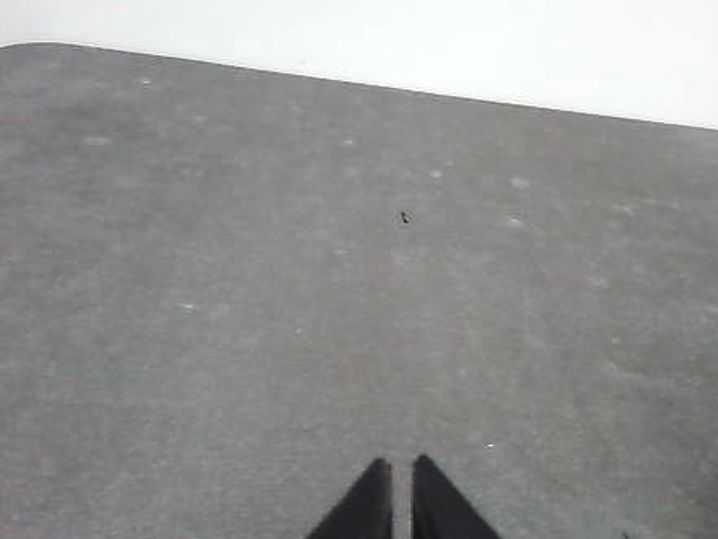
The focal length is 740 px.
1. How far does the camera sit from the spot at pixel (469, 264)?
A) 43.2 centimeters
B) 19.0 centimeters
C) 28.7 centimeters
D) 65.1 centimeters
A)
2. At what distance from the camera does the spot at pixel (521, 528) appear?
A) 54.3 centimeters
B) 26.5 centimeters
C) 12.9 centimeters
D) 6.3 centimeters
B)
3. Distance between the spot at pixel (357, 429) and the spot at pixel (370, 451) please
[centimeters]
1.3 centimeters.
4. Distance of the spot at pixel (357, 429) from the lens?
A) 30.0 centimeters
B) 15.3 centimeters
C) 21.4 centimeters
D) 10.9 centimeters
A)
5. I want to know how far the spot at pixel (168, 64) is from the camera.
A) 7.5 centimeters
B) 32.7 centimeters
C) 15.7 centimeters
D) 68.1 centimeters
D)
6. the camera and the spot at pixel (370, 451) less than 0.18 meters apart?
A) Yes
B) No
B)
